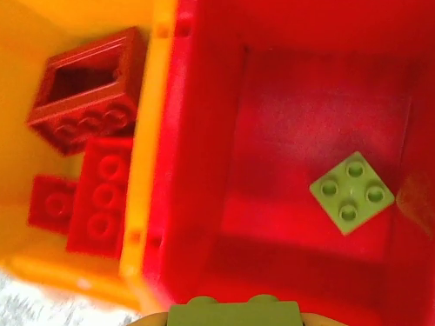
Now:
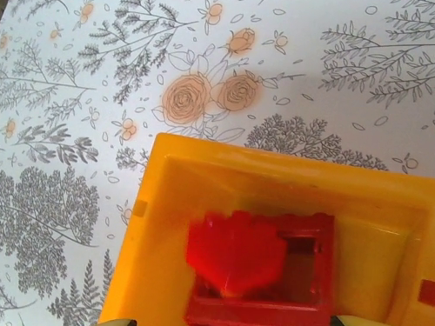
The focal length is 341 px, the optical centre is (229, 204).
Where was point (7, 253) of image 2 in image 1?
out of view
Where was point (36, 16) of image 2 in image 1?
out of view
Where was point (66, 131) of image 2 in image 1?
out of view
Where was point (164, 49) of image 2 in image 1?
out of view
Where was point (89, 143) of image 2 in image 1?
out of view
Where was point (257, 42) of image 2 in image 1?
out of view
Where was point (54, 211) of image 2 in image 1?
out of view
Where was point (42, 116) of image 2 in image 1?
out of view
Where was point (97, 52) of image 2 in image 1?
out of view
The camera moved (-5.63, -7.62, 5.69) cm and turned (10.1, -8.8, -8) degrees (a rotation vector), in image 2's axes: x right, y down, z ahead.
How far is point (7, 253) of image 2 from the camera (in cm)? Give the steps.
Match in image 1: out of view, so can't triangulate
Estimated depth ≈ 29.1 cm
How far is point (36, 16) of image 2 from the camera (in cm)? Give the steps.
Match in image 1: out of view, so can't triangulate
Estimated depth ≈ 34.2 cm
